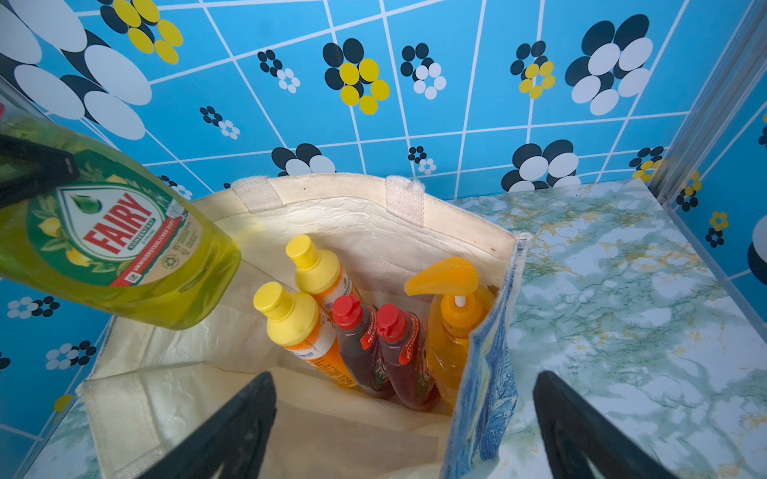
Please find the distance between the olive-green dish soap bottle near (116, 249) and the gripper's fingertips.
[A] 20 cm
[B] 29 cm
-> A
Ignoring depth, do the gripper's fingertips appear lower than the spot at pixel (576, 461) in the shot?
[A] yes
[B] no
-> B
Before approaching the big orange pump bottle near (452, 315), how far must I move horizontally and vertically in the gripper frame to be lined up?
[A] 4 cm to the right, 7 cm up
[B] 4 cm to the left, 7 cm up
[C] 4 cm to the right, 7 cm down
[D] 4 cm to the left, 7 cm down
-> C
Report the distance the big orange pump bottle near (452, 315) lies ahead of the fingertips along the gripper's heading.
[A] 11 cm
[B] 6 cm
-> A
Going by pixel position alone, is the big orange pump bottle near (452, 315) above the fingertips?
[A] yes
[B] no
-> A
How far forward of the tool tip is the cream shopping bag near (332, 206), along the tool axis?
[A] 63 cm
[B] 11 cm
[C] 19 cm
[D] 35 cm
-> C
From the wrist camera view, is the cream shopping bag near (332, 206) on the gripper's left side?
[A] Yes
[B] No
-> A
